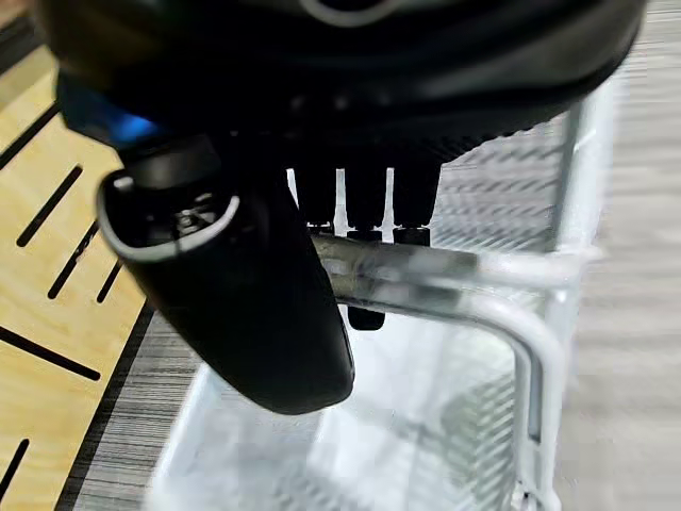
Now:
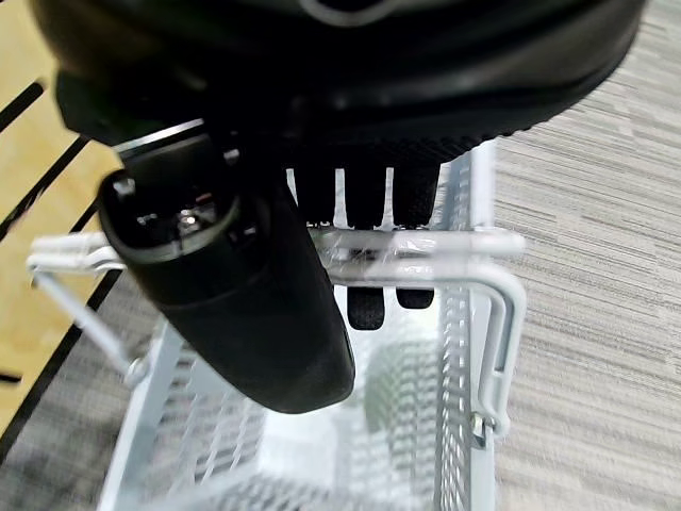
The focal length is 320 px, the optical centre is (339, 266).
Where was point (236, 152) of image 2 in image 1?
on the gripper
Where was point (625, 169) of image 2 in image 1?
hidden
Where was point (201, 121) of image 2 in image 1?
on the gripper
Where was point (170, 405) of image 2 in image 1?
hidden
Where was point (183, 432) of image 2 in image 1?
hidden
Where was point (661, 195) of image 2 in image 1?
hidden
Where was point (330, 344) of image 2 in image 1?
on the gripper
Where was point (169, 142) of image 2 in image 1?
on the gripper
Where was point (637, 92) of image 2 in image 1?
hidden
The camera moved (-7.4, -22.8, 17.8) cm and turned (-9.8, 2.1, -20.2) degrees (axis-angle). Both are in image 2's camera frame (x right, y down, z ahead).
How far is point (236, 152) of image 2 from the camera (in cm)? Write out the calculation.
Match in image 1: it moves with the camera, so can't triangulate
Estimated depth ≈ 5.6 cm
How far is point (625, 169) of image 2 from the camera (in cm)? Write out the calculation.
Match in image 1: hidden, so can't triangulate
Estimated depth ≈ 87.3 cm
